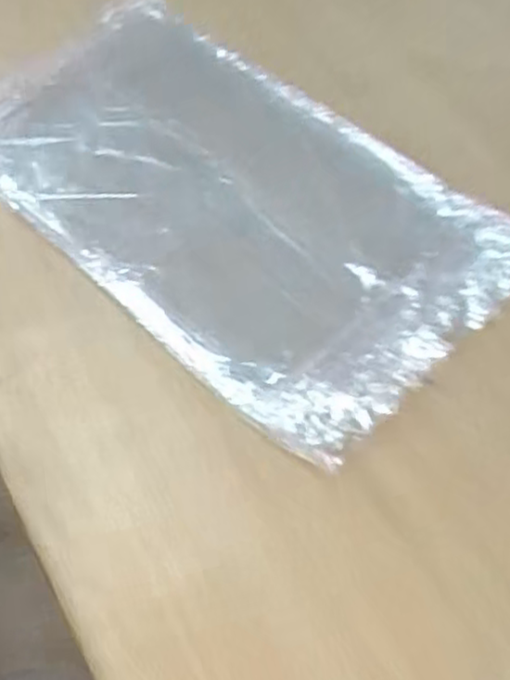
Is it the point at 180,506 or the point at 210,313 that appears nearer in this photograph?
the point at 180,506

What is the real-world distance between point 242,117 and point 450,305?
22.6 centimetres

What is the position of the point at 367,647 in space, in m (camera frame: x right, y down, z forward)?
(0.064, 0.174, 0.385)

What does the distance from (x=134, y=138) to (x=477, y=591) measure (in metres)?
0.40

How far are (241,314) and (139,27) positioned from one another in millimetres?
297

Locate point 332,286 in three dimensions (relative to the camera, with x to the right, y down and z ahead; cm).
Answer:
(5.2, -3.6, 48.5)

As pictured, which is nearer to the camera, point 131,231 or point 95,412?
point 95,412

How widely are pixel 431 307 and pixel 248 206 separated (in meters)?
0.15

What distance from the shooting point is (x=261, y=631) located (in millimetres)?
390

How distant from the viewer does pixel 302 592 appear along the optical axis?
1.304ft

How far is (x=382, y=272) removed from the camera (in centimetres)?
48.5

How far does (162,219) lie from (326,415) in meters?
0.20

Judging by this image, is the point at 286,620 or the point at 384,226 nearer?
the point at 286,620

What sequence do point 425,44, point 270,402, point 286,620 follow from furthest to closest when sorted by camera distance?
point 425,44, point 270,402, point 286,620

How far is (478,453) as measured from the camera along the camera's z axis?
1.402 ft

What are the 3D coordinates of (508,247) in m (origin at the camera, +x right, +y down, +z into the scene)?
(0.167, -0.060, 0.488)

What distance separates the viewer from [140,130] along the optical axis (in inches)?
21.91

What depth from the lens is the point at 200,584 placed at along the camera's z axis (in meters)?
0.40

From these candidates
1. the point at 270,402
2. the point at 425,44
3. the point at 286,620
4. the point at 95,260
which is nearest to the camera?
the point at 286,620

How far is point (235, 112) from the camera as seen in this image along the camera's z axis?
0.57 metres

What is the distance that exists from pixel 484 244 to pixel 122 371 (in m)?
0.26

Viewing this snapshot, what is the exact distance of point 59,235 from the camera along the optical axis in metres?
0.50

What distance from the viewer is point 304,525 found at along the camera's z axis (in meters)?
0.41
